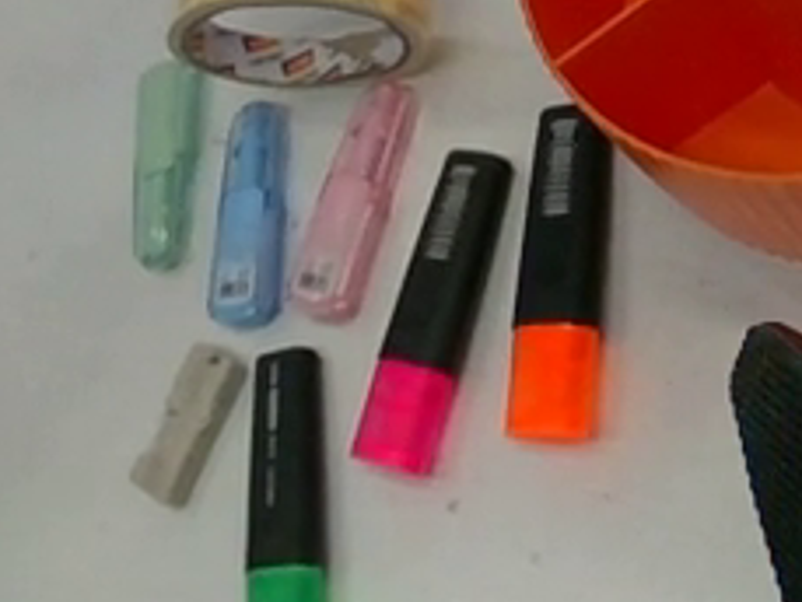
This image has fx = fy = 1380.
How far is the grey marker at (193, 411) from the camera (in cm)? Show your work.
Real size ≈ 5.8 cm
Edges: (152, 499), (225, 347)
Apparent size = √((225 − 152)² + (499 − 347)²) = 169 px
Depth = focal length × real size / apparent size = 1380 × 5.8 / 169 = 47.4 cm
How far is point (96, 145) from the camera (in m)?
0.572
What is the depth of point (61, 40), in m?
0.610
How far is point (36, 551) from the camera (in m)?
0.510
